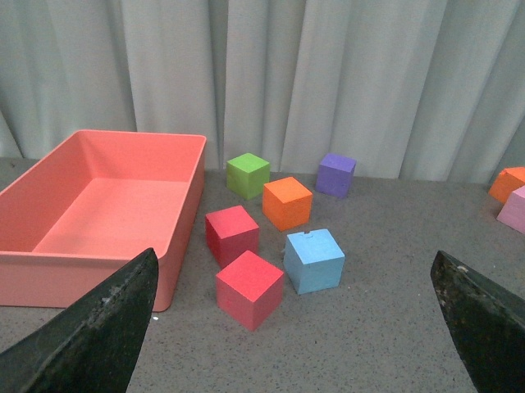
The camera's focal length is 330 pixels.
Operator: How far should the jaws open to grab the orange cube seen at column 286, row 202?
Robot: about 8.4 cm
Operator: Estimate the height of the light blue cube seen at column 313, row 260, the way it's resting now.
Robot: about 5.8 cm
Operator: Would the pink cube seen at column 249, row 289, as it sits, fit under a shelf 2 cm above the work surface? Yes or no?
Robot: no
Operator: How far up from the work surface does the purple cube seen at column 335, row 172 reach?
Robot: about 6.5 cm
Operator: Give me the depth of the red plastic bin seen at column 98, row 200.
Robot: about 59.7 cm
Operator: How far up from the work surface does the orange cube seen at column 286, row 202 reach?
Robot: about 6.1 cm
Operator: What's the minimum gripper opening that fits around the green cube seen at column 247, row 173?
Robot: about 8.1 cm
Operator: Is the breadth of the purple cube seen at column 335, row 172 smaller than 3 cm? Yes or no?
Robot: no
